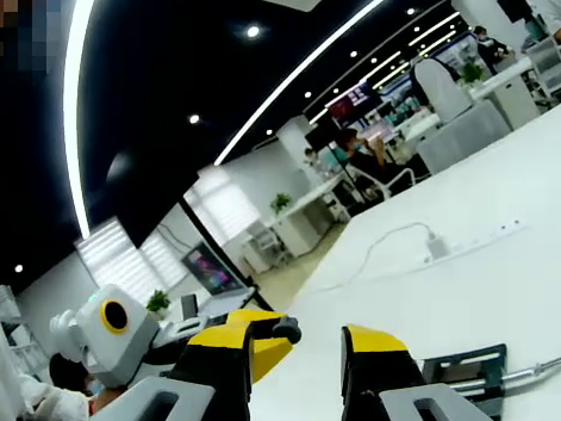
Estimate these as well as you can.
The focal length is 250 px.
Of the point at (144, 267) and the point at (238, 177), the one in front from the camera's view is the point at (144, 267).
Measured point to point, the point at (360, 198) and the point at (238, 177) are 8.8 feet apart.
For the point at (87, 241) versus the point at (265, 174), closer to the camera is the point at (87, 241).
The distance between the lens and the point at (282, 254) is 15.3 feet.
